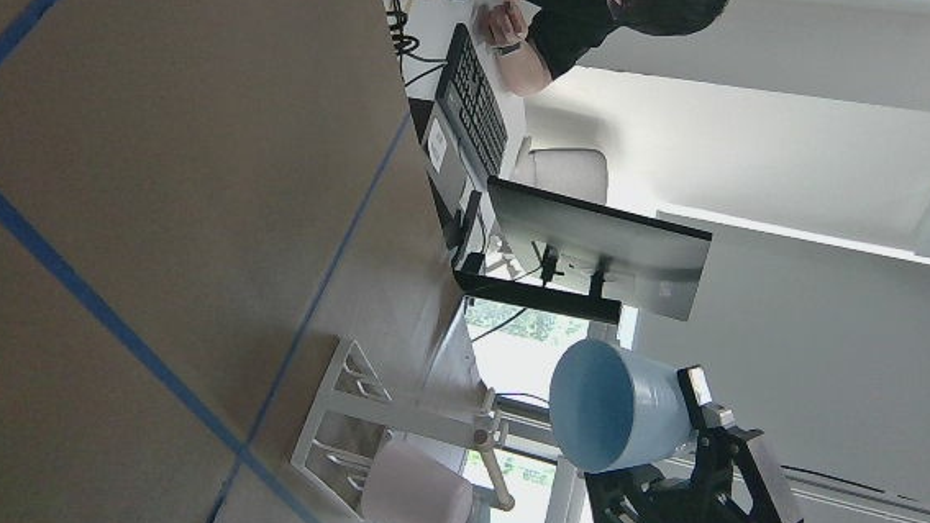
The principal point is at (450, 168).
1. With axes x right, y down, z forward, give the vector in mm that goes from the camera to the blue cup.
(125, 176, 575)
